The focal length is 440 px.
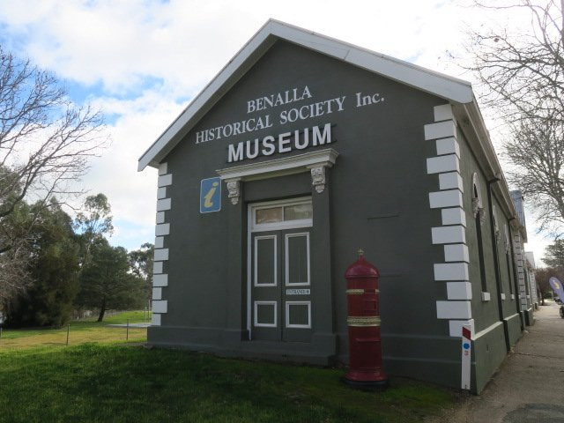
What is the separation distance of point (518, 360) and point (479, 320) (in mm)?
3686

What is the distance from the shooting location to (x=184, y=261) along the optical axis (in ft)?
34.2

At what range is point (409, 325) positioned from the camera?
7.73 m

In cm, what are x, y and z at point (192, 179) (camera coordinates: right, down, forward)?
(-215, -77, 1070)

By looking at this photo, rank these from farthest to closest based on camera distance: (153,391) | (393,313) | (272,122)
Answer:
1. (272,122)
2. (393,313)
3. (153,391)

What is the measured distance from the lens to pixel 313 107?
9.45 m

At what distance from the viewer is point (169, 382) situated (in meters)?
6.92

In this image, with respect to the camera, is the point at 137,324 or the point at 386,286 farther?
the point at 137,324

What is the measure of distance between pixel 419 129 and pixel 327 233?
102 inches

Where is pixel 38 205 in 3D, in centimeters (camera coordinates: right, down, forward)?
(-1445, -34, 2636)

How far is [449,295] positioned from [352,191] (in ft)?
8.62

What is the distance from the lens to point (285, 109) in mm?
9805

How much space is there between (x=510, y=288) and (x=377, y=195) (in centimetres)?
1079

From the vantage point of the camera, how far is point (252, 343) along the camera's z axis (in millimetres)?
9023

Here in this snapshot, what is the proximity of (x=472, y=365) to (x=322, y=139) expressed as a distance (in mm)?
4971

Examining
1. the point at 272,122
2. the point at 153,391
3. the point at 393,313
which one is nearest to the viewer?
the point at 153,391

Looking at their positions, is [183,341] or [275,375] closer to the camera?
[275,375]

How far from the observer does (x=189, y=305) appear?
33.2 ft

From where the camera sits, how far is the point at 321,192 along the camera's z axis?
8.84 meters

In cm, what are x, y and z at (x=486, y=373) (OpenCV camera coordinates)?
(374, 296, 815)

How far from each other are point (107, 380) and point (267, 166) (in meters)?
4.95

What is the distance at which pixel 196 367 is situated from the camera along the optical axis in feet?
25.5
